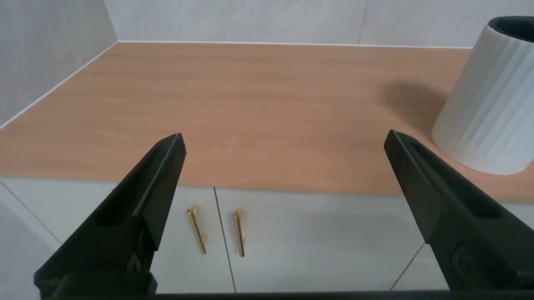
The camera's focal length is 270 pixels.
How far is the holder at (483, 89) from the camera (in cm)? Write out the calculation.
True span ~ 21.1 cm
Edges: (483, 30), (483, 171)
Apparent span = 171 - 30 = 141 px
Depth = focal length * true span / apparent span = 270 * 21.1 / 141 = 40.4 cm
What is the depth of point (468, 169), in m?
0.44
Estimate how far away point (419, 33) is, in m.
0.82
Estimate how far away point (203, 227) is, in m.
0.54
